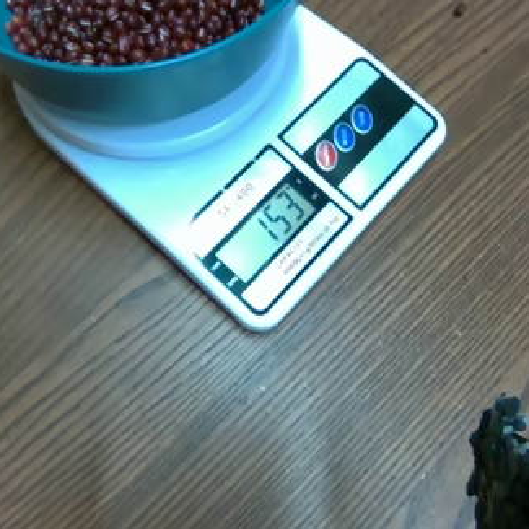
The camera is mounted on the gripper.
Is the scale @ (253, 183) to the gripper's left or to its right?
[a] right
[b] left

[a] right

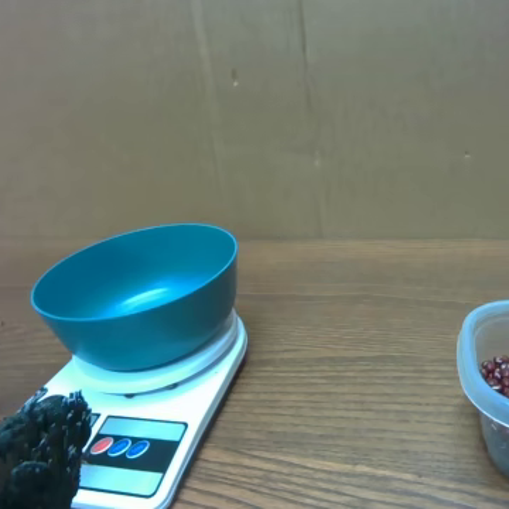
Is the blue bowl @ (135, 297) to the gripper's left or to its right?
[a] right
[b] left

[b] left

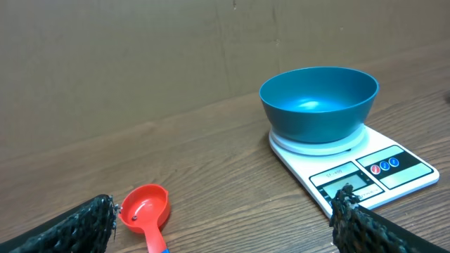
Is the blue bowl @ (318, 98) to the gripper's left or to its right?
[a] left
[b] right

[b] right

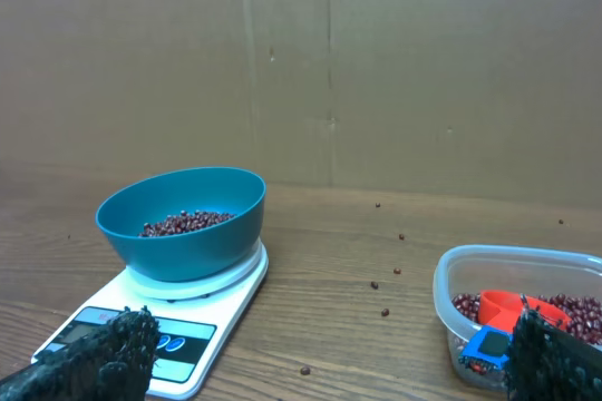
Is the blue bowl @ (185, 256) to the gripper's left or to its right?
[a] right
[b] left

[b] left

